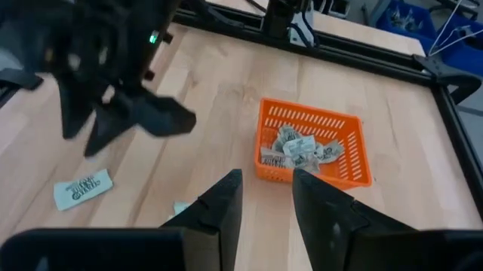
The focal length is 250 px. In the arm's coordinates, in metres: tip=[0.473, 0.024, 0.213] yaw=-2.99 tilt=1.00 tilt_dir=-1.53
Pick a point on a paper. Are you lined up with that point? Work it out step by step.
Paper: at (76, 191)
Where the gripper would land if lowered straight down: (222, 260)
Gap right in the picture ≈ -0.179 m
Gap up in the picture ≈ 0.068 m
Picture right, in the arm's axes = (cos(yaw), sin(yaw)) = (cos(-2.99), sin(-2.99)) = (-0.989, -0.151)
Picture up, in the arm's axes = (-sin(yaw), cos(yaw)) = (0.151, -0.989)
Move = gap right × picture right + gap up × picture up = -0.179 × (-0.989, -0.151) + 0.068 × (0.151, -0.989) = (0.187, -0.040) m
New position = tip + move = (0.473, 0.024) + (0.187, -0.040) = (0.660, -0.016) m
Length of the move = √(0.187² + (-0.040)²) = 0.191 m
Lined up (within 0.02 m)? 0.191 ≥ 0.02, so no
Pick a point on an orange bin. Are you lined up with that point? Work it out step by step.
Orange bin: at (330, 125)
Where the gripper would land if lowered straight down: (222, 260)
Gap right in the picture ≈ 0.152 m
Gap up in the picture ≈ 0.185 m
Picture right, in the arm's axes = (cos(yaw), sin(yaw)) = (cos(-2.99), sin(-2.99)) = (-0.989, -0.151)
Picture up, in the arm's axes = (-sin(yaw), cos(yaw)) = (0.151, -0.989)
Move = gap right × picture right + gap up × picture up = 0.152 × (-0.989, -0.151) + 0.185 × (0.151, -0.989) = (-0.122, -0.206) m
New position = tip + move = (0.473, 0.024) + (-0.122, -0.206) = (0.351, -0.182) m
Length of the move = √((-0.122)² + (-0.206)²) = 0.239 m
Lined up (within 0.02 m)? 0.239 ≥ 0.02, so no
